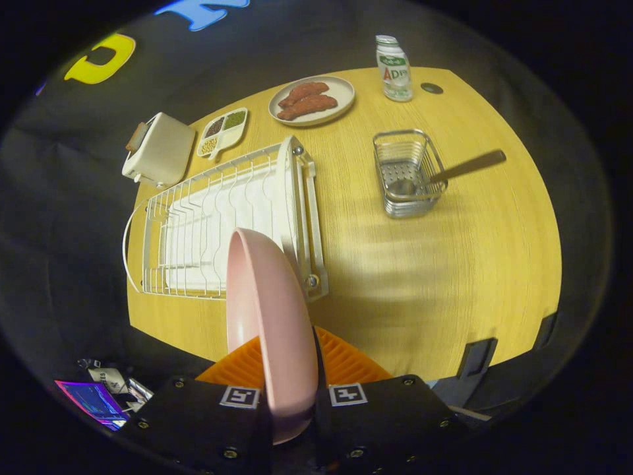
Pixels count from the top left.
Identify the one closer to the camera: the surface at 337,375 or the surface at 416,254.
=> the surface at 337,375
please estimate depth for the surface at 161,125
Roughly is fine. Spell it out.
=> thirty-nine centimetres
Give the depth of the surface at 460,190 relative to the camera. Roughly is fine. Spell it out.
=> twenty-seven centimetres
Say the depth of the surface at 132,154. Roughly is fine. Spell it out.
=> thirty-six centimetres
From this vantage point, how far off is the surface at 263,198? Roughly is fine. Spell it out.
=> thirty-seven centimetres
Find the depth of the surface at 327,152. Roughly is fine. Spell it out.
=> thirty-six centimetres
Measure how far the surface at 460,190 and the surface at 132,154 are from each other. Roughly is fine. Spell it out.
=> seventy centimetres
